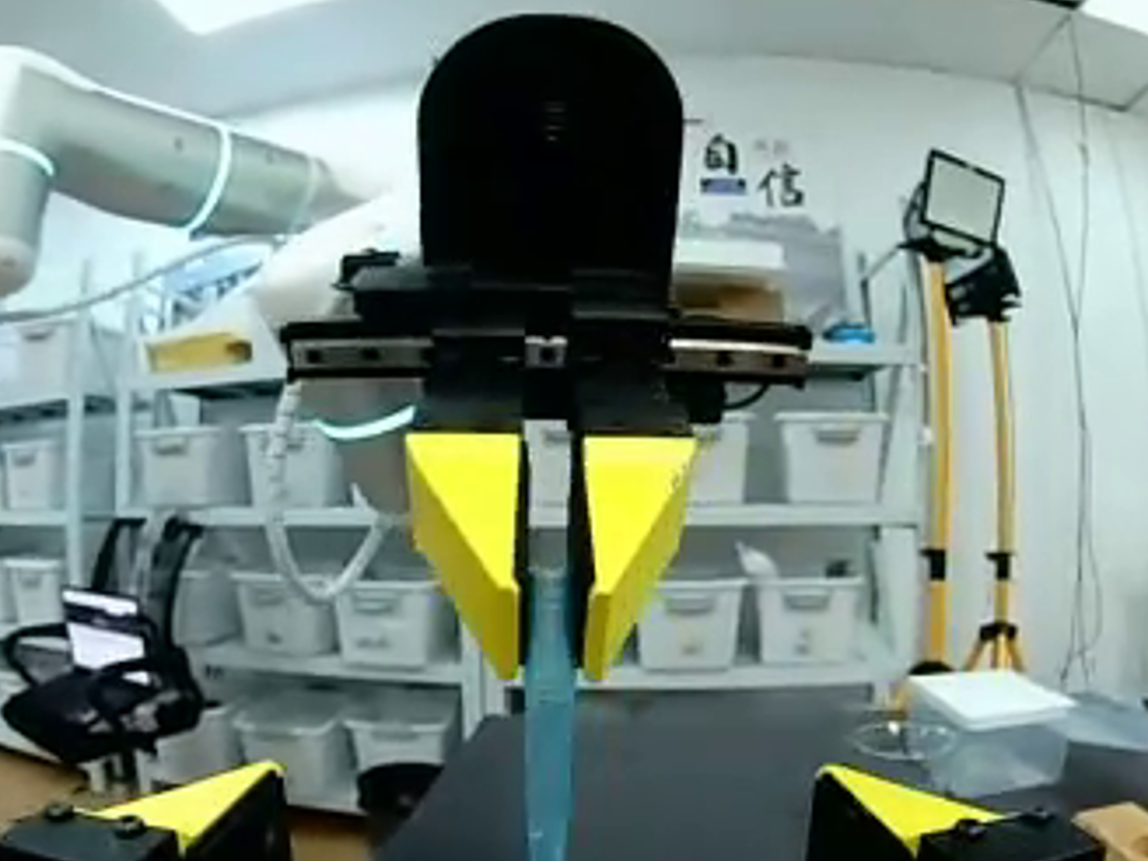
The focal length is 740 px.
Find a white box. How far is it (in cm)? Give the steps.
Pixel: (831, 449)
Edge pixels: (831, 414), (831, 502)
Size in the image = 502 - 414 = 88 px
True size ≈ 22.5 cm
Distance = focal length * true size / size in the image = 740 * 22.5 / 88 = 189.2 cm
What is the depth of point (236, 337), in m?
2.056
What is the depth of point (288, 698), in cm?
219.8
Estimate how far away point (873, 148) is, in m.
2.244
